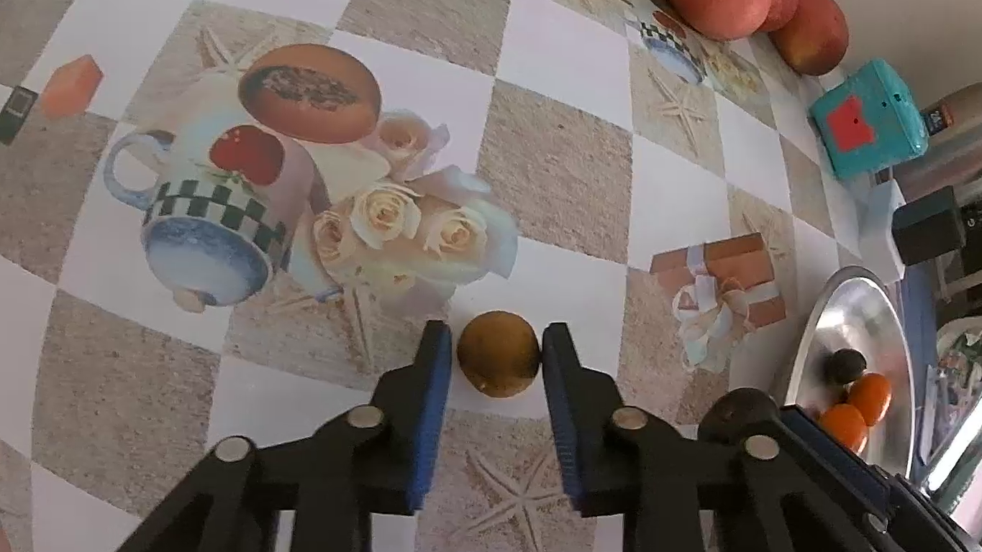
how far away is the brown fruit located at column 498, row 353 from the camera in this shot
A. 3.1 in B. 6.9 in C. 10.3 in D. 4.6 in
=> D
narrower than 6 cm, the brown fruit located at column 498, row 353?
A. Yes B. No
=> A
